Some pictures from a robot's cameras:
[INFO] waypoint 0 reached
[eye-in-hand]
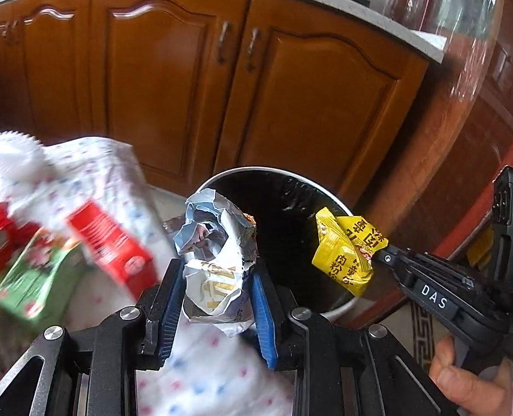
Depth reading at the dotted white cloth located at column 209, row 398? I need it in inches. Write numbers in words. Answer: six inches
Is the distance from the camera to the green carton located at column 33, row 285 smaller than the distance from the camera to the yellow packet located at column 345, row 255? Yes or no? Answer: yes
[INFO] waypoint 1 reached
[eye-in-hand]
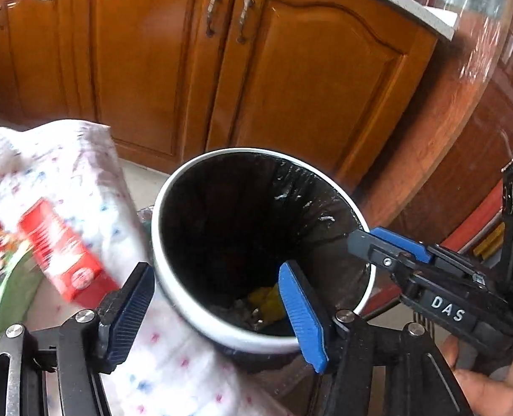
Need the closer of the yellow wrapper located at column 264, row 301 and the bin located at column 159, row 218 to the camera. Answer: the bin
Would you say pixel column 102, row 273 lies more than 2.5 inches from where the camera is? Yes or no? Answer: yes
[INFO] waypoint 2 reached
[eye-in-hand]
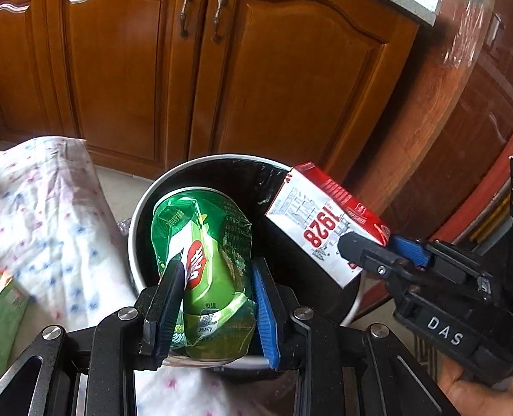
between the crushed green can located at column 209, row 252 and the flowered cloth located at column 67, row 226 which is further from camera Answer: the flowered cloth
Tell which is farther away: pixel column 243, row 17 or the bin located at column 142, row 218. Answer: pixel column 243, row 17
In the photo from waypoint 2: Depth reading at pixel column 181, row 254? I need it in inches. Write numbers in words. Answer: four inches
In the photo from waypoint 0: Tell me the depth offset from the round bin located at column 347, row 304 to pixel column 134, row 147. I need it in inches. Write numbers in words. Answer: twenty-two inches
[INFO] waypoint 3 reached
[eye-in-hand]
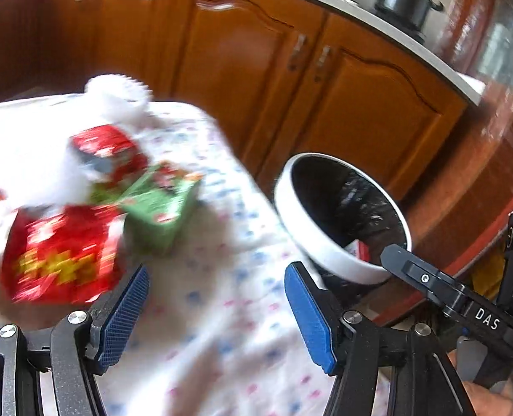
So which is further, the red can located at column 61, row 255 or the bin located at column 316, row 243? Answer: the bin
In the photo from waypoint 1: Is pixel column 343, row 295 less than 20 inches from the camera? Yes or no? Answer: yes
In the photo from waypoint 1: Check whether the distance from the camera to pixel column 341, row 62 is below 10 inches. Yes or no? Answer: no
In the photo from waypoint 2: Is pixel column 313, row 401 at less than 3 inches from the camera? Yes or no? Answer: yes
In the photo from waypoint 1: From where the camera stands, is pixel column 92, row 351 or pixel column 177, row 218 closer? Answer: pixel column 92, row 351
